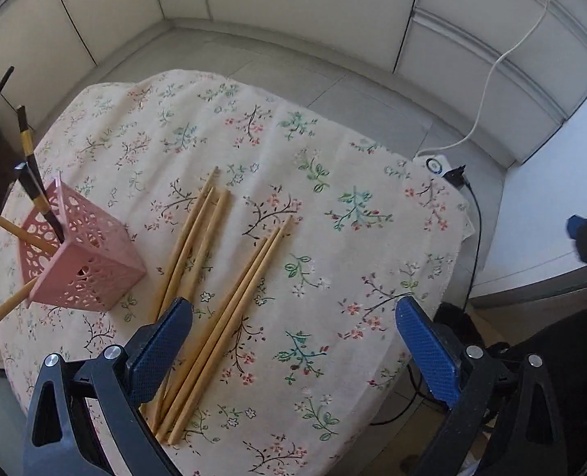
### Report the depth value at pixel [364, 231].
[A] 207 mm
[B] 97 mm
[A]

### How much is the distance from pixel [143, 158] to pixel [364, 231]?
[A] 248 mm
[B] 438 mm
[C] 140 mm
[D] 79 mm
[A]

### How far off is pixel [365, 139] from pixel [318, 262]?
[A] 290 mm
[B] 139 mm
[B]

